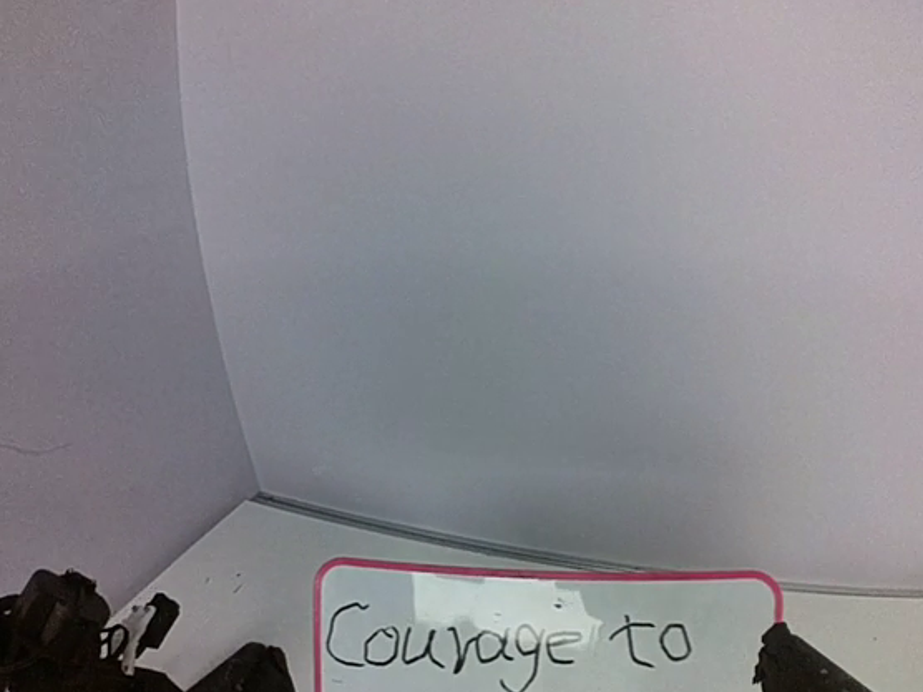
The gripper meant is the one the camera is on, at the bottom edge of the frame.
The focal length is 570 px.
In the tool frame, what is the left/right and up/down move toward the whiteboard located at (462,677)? left by 4.2 cm; down by 26.0 cm
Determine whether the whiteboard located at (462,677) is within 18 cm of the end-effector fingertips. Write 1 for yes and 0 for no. 0
